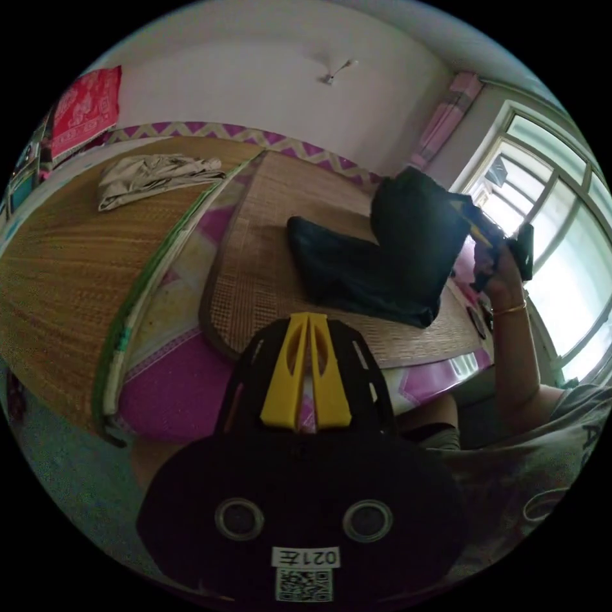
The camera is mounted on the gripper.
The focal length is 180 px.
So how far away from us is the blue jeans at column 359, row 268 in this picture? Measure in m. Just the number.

0.46

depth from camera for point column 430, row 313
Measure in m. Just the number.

0.47

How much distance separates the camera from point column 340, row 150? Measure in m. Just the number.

1.56

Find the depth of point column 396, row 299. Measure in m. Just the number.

0.45

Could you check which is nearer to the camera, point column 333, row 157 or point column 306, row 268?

point column 306, row 268

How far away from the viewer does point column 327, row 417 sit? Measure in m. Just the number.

0.06

